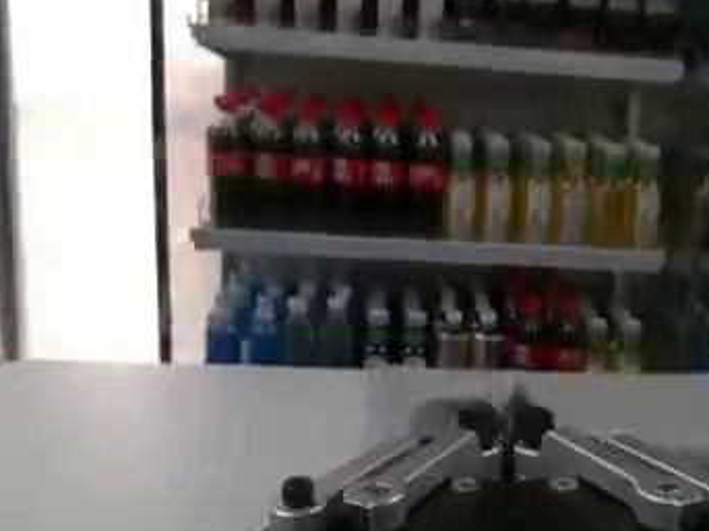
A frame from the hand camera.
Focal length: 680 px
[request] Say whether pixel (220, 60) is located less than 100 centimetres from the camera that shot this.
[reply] No.
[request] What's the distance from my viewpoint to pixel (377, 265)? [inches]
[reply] 59.8 inches.
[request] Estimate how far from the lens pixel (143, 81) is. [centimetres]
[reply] 188.1 centimetres.
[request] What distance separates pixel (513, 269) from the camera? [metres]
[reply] 1.461 metres.
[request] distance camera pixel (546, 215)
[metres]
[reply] 1.258 metres.
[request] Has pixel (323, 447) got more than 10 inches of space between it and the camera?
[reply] Yes.
